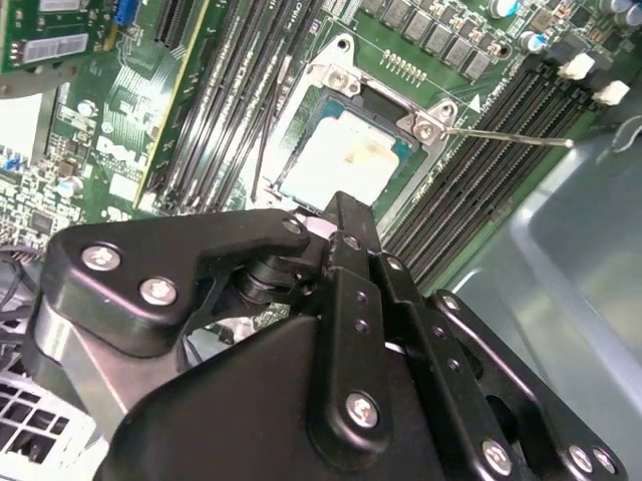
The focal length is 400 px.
Checking: how far is the thin lever at (512, 137) from my camera right now?

Approx. 7.3 inches.

Who is nearer to the camera, point (556, 441) or point (433, 161)?

Point (556, 441).

Which of the two, point (285, 132) or point (341, 408), is further from the camera?

Point (285, 132).

Compute the depth of point (117, 327) in camera coordinates.

Approx. 2.6 inches.

distance camera point (604, 285)

Approx. 5.9 inches.

